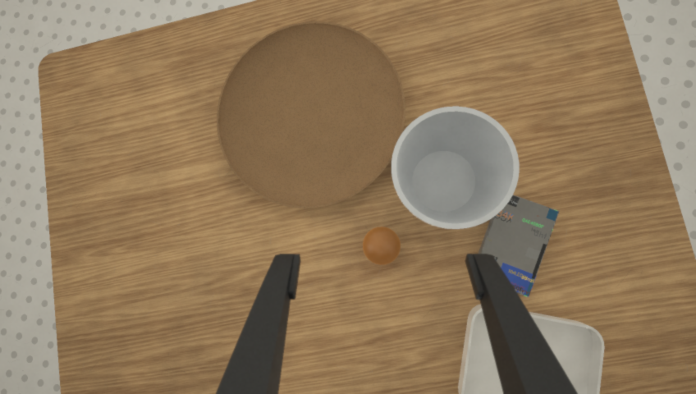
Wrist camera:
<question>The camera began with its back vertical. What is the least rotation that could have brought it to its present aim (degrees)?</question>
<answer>80</answer>
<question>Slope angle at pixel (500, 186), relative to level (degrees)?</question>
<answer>83</answer>
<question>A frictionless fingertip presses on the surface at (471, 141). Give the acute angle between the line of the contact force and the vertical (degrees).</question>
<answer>75</answer>
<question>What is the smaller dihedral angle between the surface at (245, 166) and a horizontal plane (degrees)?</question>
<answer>26</answer>
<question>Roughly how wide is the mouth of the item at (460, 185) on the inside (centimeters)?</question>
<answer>8.5</answer>
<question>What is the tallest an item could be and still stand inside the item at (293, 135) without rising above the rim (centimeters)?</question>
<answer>1.4</answer>
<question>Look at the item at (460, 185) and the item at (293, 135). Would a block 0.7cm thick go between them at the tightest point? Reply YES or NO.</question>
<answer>YES</answer>
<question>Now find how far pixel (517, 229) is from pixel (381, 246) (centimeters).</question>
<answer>12.0</answer>
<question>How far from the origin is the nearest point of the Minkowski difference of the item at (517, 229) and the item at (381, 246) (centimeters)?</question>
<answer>6.6</answer>
